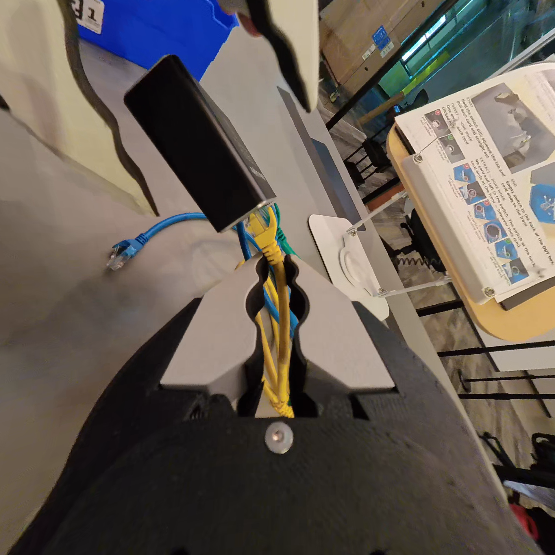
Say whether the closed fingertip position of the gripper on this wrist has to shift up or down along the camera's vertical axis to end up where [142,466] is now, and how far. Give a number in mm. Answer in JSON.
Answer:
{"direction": "down", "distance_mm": 52}

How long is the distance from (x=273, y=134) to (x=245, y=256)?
0.388 metres

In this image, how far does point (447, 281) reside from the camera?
0.330m

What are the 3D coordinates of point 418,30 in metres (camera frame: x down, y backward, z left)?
(-1.377, -1.297, -0.783)

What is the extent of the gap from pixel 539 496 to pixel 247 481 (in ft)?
9.528

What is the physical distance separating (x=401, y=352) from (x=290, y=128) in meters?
0.562

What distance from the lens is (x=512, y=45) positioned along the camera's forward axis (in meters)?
3.368

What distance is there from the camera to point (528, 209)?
12.19 inches

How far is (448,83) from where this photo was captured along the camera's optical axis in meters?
3.903

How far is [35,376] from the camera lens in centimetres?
14.2

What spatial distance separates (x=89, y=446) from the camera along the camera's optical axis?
0.168 ft

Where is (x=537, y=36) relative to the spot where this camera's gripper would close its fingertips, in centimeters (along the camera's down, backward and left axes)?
(-326.1, -301.0, -353.0)

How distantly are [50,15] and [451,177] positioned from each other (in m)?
0.394

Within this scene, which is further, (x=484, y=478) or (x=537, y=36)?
(x=537, y=36)

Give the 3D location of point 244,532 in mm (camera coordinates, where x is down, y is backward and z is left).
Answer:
(42, -38, 5)

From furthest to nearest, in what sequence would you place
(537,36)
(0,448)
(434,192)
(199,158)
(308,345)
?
1. (537,36)
2. (434,192)
3. (0,448)
4. (199,158)
5. (308,345)

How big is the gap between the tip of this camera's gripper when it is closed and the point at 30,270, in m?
0.168

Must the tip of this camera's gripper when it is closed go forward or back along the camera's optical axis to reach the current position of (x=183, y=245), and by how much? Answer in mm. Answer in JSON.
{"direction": "forward", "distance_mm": 86}

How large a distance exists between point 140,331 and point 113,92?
260 mm

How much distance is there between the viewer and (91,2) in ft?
0.735

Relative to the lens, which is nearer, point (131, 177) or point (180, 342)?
point (180, 342)

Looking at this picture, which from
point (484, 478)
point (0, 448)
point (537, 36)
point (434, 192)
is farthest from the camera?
point (537, 36)

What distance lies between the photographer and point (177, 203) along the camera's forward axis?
9.95 inches

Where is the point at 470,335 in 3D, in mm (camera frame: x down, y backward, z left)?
(897, -3623, -3002)

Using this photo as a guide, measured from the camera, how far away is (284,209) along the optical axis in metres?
0.381

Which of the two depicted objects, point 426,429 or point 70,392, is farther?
point 70,392

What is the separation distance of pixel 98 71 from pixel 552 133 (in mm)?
576
